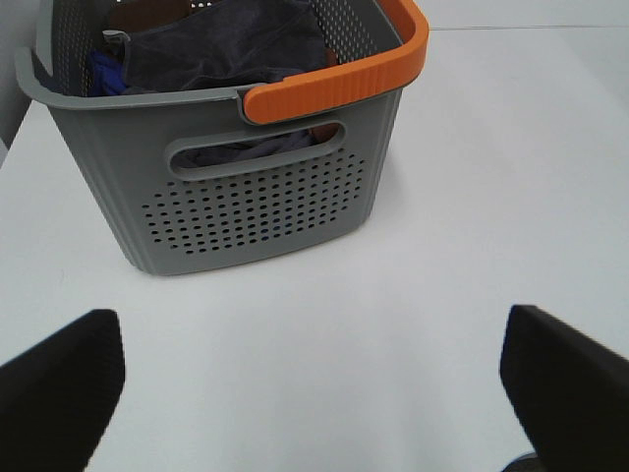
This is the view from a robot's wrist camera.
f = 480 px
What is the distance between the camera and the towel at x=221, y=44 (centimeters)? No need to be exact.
Estimated at 54 centimeters.
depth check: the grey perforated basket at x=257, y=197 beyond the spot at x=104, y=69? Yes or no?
No
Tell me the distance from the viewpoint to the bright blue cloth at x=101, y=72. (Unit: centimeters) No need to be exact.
Roughly 49 centimeters from the viewpoint.
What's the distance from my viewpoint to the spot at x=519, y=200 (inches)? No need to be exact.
About 19 inches.
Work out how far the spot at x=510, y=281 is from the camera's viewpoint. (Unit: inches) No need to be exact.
17 inches from the camera.
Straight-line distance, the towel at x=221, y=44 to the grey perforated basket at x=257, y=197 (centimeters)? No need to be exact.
Straight line: 26 centimeters.
